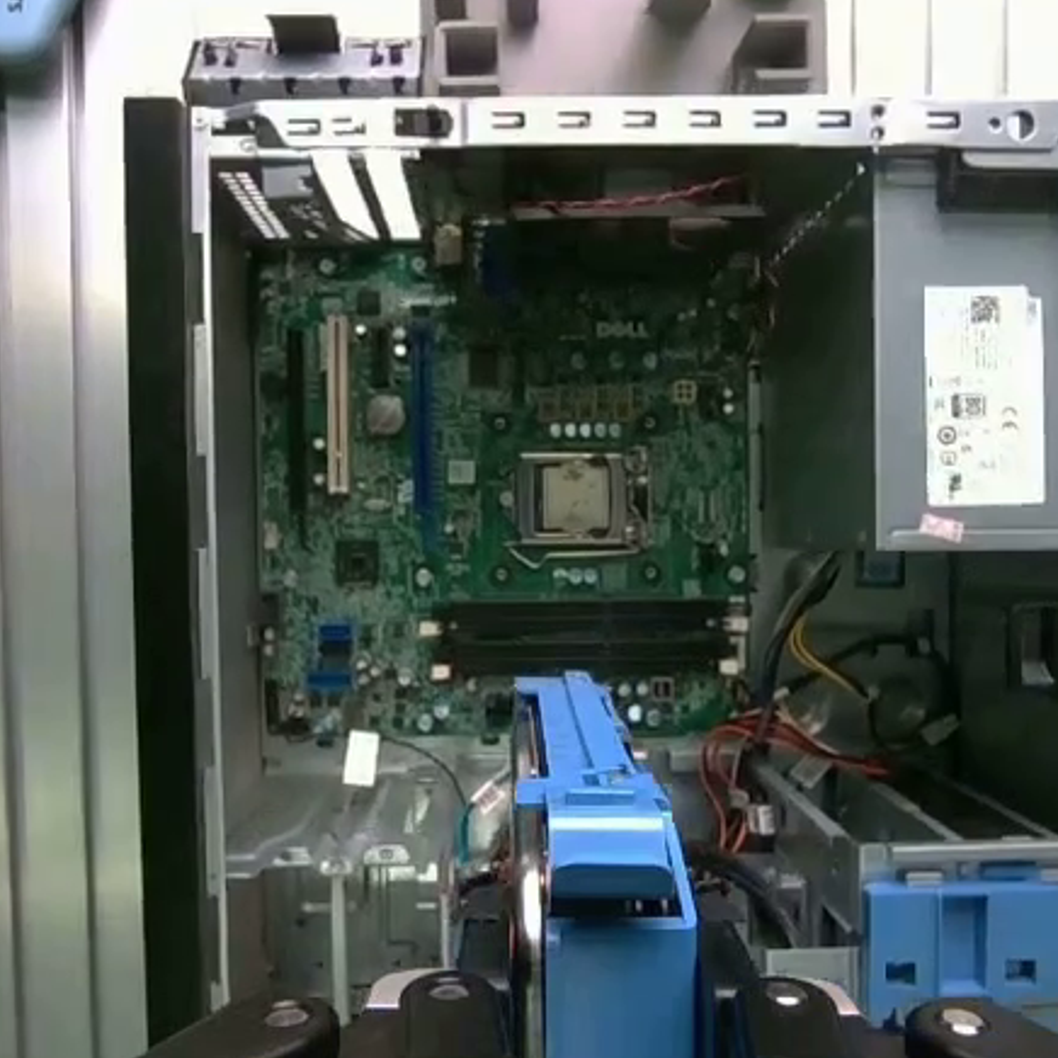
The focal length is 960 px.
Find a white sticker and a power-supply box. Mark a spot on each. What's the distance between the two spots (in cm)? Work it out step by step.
White sticker: at (983, 394), depth ~ 34.1 cm
Power-supply box: at (862, 333), depth ~ 35.3 cm
Offset across the image ~ 4.6 cm
Depth offset = 35.3 - 34.1 = 1.2 cm
Distance = sqrt(offset across the image**2 + depth offset**2) = sqrt(4.6**2 + 1.2**2) = 4.8 cm
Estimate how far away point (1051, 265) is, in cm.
33.9
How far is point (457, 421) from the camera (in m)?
0.482
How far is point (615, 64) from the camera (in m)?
0.486
